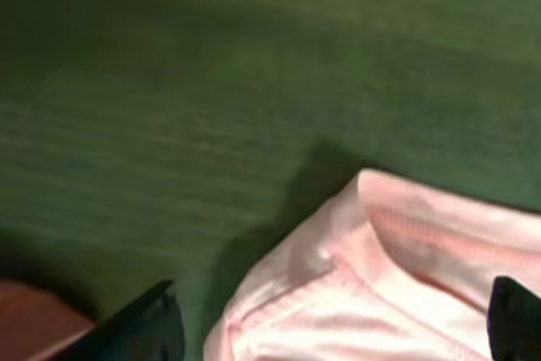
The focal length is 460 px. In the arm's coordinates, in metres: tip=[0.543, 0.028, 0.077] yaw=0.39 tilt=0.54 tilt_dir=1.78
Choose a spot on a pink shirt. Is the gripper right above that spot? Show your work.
Pink shirt: at (355, 317)
Going straight down, the gripper lands at: (314, 246)
Offset right in the picture ≈ 0.016 m
Offset up in the picture ≈ -0.028 m
Picture right, in the arm's axes = (cos(yaw), sin(yaw)) = (cos(0.39), sin(0.39)) = (0.925, 0.380)
Picture up, in the arm's axes = (-sin(yaw), cos(yaw)) = (-0.380, 0.925)
Move = offset right · picture right + offset up · picture up = 0.016 · (0.925, 0.380) + (-0.028) · (-0.380, 0.925) = (0.025, -0.020) m
Target = tip + move = (0.543, 0.028) + (0.025, -0.020) = (0.568, 0.008) m
Distance to move = √(0.025² + (-0.020)²) = 0.032 m
Lined up (within 0.02 m)? 0.032 ≥ 0.02, so no
